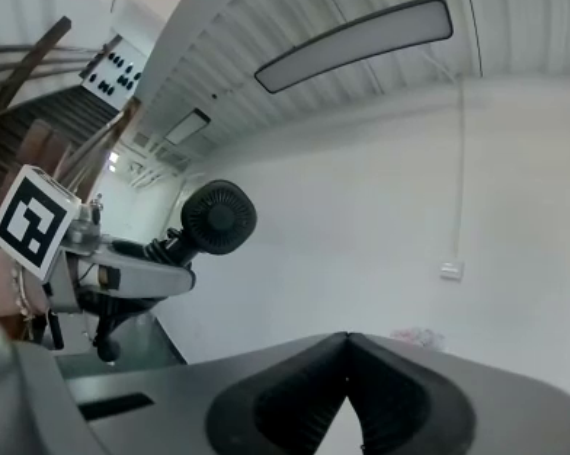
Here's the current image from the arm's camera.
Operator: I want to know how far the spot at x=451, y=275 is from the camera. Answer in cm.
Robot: 67.8 centimeters
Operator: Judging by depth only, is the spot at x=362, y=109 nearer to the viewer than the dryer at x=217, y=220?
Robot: no
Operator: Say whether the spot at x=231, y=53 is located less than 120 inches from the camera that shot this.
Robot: yes
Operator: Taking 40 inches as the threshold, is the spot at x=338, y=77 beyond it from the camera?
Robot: yes
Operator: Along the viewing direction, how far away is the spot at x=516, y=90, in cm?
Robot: 66.9 centimeters
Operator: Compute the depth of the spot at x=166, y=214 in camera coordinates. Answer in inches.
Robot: 164.7 inches
